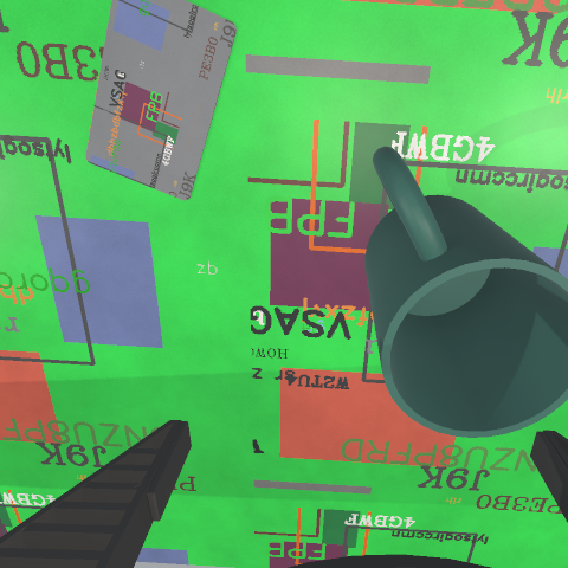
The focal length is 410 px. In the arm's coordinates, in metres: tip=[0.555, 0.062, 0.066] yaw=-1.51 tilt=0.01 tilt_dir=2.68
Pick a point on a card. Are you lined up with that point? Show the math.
Card: pixel (159, 91)
Spot straight below the gripper: (350, 276)
Offset right in the picture ≈ -0.094 m
Offset up in the picture ≈ 0.093 m
Picture right, in the arm's axes = (cos(yaw), sin(yaw)) = (cos(-1.51), sin(-1.51)) = (0.061, -0.998)
Picture up, in the arm's axes = (-sin(yaw), cos(yaw)) = (0.998, 0.061)
Move = offset right * picture right + offset up * picture up = -0.094 * (0.061, -0.998) + 0.093 * (0.998, 0.061) = (0.087, 0.099) m
New position = tip + move = (0.555, 0.062) + (0.087, 0.099) = (0.642, 0.161) m
Distance to move = sqrt(0.087^2 + 0.099^2) = 0.132 m
Lined up (within 0.02 m)? 0.132 >= 0.02, so no
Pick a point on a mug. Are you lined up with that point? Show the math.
Mug: pixel (470, 323)
Spot straight below the gripper: (350, 276)
Offset right in the picture ≈ 0.062 m
Offset up in the picture ≈ -0.015 m
Picture right, in the arm's axes = (cos(yaw), sin(yaw)) = (cos(-1.51), sin(-1.51)) = (0.061, -0.998)
Picture up, in the arm's axes = (-sin(yaw), cos(yaw)) = (0.998, 0.061)
Move = offset right * picture right + offset up * picture up = 0.062 * (0.061, -0.998) + (-0.015) * (0.998, 0.061) = (-0.011, -0.063) m
New position = tip + move = (0.555, 0.062) + (-0.011, -0.063) = (0.544, -0.001) m
Distance to move = sqrt((-0.011)^2 + (-0.063)^2) = 0.064 m
Lined up (within 0.02 m)? 0.064 >= 0.02, so no
